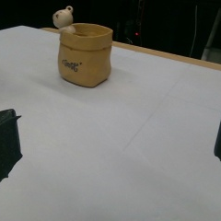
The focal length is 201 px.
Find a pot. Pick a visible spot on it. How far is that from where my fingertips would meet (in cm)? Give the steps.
Where the fingertips would meet: at (115, 122), depth ≈ 11.2 cm
Pot: at (85, 55), depth ≈ 27.4 cm
Ahead = object depth - fingertip depth = 27.4 - 11.2 = 16.2 cm
Right of the fingertips ≈ -2.9 cm
Down from the fingertips ≈ -8.1 cm
Distance = √(ahead² + right² + down²) = √(16.2² + (-2.9)² + (-8.1)²) = 18.3 cm
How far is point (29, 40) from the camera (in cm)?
49.5
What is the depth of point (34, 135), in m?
0.21
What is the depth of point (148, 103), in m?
0.27
